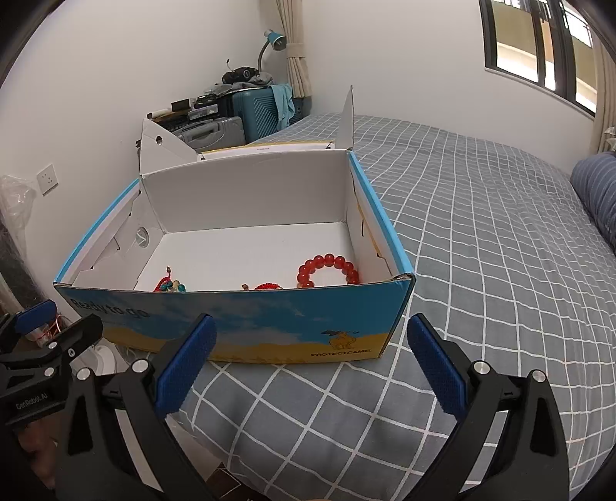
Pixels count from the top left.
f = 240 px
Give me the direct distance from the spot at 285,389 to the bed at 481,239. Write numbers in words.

Thirty-eight centimetres

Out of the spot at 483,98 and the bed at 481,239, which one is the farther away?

The spot at 483,98

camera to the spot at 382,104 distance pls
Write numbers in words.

One hundred four centimetres

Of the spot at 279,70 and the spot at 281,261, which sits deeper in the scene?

The spot at 279,70

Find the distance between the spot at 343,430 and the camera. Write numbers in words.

Fifteen centimetres

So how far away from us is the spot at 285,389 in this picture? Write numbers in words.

Eighteen centimetres

